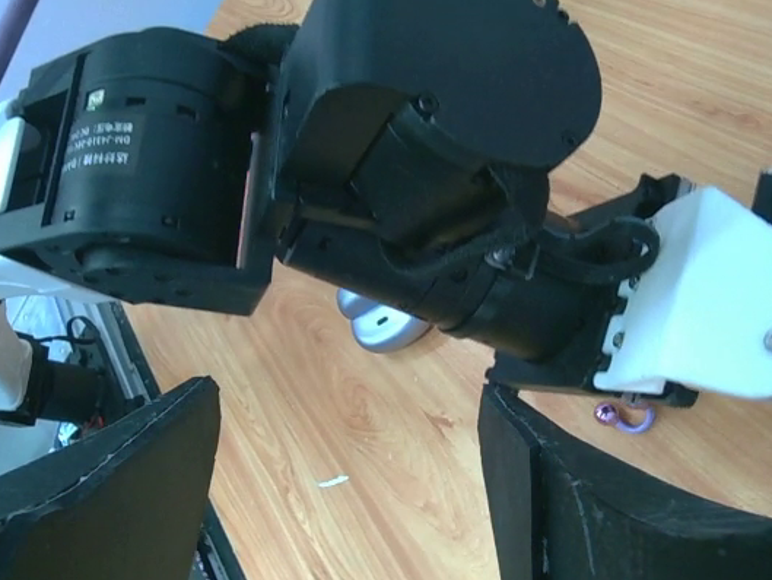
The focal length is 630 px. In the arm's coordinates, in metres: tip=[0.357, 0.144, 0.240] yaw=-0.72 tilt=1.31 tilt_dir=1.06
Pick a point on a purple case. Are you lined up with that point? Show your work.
Purple case: at (387, 326)
Where the gripper would land if lowered straight down: (637, 478)
Gap right in the picture ≈ -0.138 m
Gap up in the picture ≈ 0.106 m
Picture right, in the arm's axes = (cos(yaw), sin(yaw)) = (cos(-0.72), sin(-0.72)) = (0.752, -0.659)
Picture up, in the arm's axes = (-sin(yaw), cos(yaw)) = (0.659, 0.752)
Move = gap right * picture right + gap up * picture up = -0.138 * (0.752, -0.659) + 0.106 * (0.659, 0.752) = (-0.034, 0.171) m
Goal = tip + move = (0.357, 0.144) + (-0.034, 0.171) = (0.323, 0.315) m
Length of the move = sqrt((-0.034)^2 + 0.171^2) = 0.174 m
Lined up (within 0.02 m)? 0.174 >= 0.02, so no
